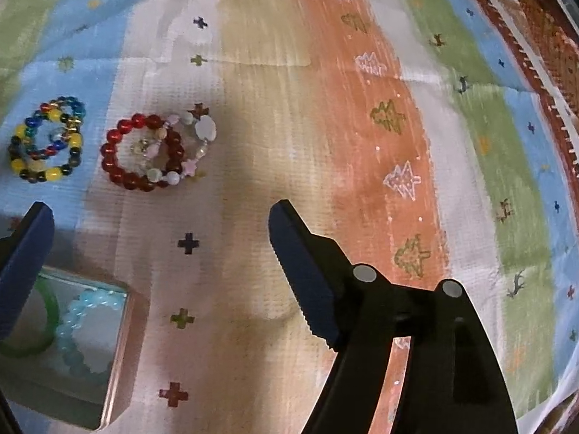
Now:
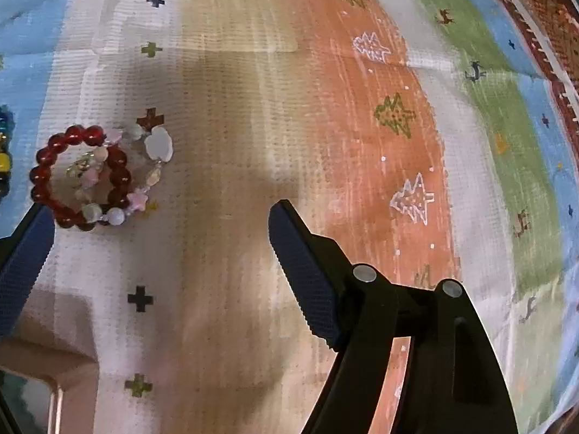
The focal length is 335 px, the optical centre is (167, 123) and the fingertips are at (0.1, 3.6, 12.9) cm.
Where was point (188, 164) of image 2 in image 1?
[227, 143]
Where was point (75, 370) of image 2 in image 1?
[130, 306]
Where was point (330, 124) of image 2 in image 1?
[335, 121]
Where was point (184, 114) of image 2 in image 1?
[224, 108]
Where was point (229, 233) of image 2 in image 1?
[258, 194]
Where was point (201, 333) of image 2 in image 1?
[236, 271]
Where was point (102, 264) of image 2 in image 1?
[158, 217]
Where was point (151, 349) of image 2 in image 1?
[195, 285]
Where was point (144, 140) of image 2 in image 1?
[194, 125]
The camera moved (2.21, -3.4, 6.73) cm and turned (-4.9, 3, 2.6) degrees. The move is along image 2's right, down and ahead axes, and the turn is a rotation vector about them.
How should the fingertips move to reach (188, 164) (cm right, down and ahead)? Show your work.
Same point in image 1: (227, 143)
Lens distortion: small
With the camera's turn undone = (227, 143) rotated by (4.9, -3, -2.6) degrees = (209, 112)
Shift in y = 112 - 164 = -52 px
Pixels from centre = 112 - 123 = -11 px
Depth = (focal length * move down - pixels from centre * move ahead) / shift = (335 * (-3.4) - (-11) * 6.73) / (-52) = (-1139 - (-74.03)) / (-52) = -1064.97 / (-52) = 20.5 cm
Right of the camera = (x - centre x) * depth / focal length = (188 - 167) * 20.5 / 335 = 1.3 cm
Down from the camera = (y - centre y) * depth / focal length = (164 - 123) * 20.5 / 335 = 2.5 cm
Offset = (right, down, depth) - fingertips = (1.3, 2.5, 20.5) - (0.1, 3.6, 12.9) = (1.2, -1.1, 7.6) cm
Between the fingers? no
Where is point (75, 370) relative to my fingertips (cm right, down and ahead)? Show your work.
Same point in image 1: (130, 306)
Lens distortion: too large to triangulate
Depth ≈ 13.0 cm
Right of the camera ≈ -4.6 cm
Down from the camera ≈ 12.5 cm
Offset = (right, down, depth) - fingertips = (-4.6, 12.5, 13.0) - (0.1, 3.6, 12.9) = (-4.7, 8.9, 0.1) cm
Between the fingers? no
